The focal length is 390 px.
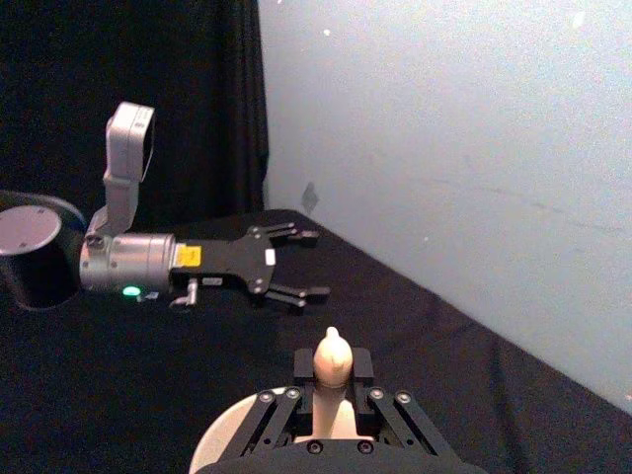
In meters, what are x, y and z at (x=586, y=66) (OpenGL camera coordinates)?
(0.257, 0.161, -0.364)

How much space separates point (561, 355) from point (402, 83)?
0.407 metres

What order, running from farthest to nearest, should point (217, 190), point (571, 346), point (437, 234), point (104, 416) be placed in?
point (217, 190)
point (437, 234)
point (571, 346)
point (104, 416)

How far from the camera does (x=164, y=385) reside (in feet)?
1.300

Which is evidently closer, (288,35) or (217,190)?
(288,35)

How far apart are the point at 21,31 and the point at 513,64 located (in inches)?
32.50

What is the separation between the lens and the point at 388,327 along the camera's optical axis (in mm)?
501

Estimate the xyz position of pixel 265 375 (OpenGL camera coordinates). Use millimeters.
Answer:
(-52, -148, -416)

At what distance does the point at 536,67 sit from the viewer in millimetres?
401

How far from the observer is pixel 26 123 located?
2.481 feet

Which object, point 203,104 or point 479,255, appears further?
point 203,104

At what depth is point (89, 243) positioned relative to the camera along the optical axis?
321 mm

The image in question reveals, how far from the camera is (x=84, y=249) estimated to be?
327 mm

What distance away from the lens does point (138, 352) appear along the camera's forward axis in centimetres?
44.3

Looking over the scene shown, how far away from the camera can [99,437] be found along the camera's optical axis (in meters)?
0.334

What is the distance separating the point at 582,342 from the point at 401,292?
229mm

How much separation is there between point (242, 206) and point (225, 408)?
685 mm

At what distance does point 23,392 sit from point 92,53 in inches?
26.36

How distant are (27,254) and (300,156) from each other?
61.4cm

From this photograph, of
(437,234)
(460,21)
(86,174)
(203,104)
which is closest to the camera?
(460,21)

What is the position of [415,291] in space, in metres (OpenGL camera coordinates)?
(0.151, -0.081, -0.579)

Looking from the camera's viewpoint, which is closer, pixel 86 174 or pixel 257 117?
pixel 86 174

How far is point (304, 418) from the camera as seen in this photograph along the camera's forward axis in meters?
0.130
